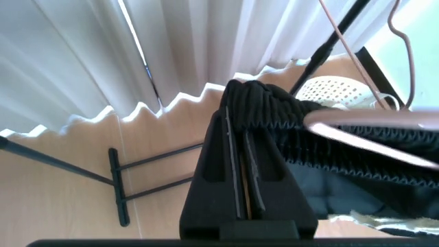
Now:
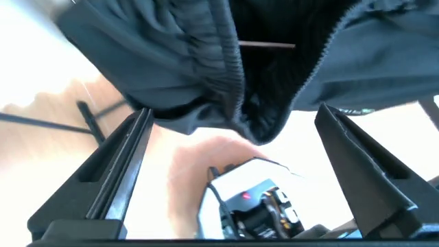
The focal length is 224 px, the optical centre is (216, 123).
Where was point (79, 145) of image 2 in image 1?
[96, 194]
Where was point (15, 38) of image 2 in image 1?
[82, 83]
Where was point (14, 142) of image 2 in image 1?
[32, 175]
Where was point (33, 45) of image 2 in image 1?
[93, 91]
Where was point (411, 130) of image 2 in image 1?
out of view
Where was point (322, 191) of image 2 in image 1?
out of view
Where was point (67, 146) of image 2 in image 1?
[83, 192]
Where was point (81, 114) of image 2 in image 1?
[109, 162]
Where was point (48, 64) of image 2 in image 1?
[97, 108]
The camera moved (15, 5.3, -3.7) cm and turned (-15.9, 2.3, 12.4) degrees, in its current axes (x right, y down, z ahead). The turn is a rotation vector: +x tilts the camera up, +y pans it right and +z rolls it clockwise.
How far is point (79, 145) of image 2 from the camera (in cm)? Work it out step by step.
Same point in image 1: (96, 194)
Lens distortion: small
Corrected for the turn = (96, 194) rotated by (15.9, -2.3, -12.4) degrees = (103, 154)
Disparity in x = 103 - 79 = 24 px
Pixels from centre = 103 - 216 = -113 px
Depth = (focal length * move right - pixels from centre * move ahead) / disparity = (224 * 15 - (-113) * (-3.7)) / 24 = (3360 - 418.1) / 24 = 2941.9 / 24 = 122.6 cm
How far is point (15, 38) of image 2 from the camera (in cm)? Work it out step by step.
Same point in image 1: (82, 83)
Lens distortion: small
Corrected for the turn = (82, 83) rotated by (15.9, -2.3, -12.4) degrees = (45, 48)
Disparity in x = 45 - 15 = 30 px
Pixels from centre = 45 - 216 = -171 px
Depth = (focal length * move right - pixels from centre * move ahead) / disparity = (224 * 15 - (-171) * (-3.7)) / 30 = (3360 - 632.7) / 30 = 2727.3 / 30 = 90.9 cm
